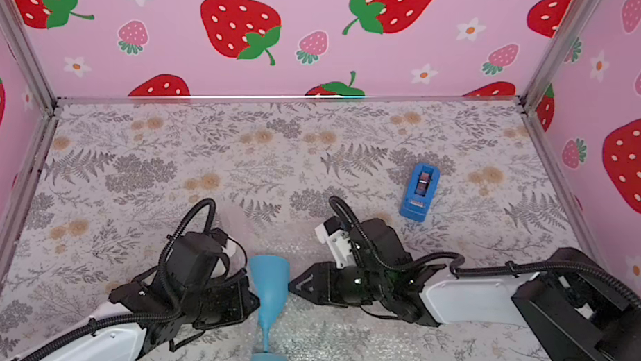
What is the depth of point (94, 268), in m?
0.96
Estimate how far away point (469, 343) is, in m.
0.87
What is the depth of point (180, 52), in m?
1.18
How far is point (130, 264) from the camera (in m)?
0.97
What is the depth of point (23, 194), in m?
1.11
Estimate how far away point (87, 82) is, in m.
1.23
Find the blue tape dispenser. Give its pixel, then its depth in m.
(422, 185), 1.026 m
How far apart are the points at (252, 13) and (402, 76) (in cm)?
40.2
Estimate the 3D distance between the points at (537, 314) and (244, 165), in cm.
71.0
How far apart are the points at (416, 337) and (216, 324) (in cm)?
35.6
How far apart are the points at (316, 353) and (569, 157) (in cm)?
73.7
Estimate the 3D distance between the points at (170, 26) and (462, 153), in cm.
71.2
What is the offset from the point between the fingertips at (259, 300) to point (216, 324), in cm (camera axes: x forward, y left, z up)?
-7.6, 6.4, -1.3
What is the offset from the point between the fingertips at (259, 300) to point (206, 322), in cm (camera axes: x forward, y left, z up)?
-10.8, 7.6, 0.1
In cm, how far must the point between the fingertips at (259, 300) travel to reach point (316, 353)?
13.5
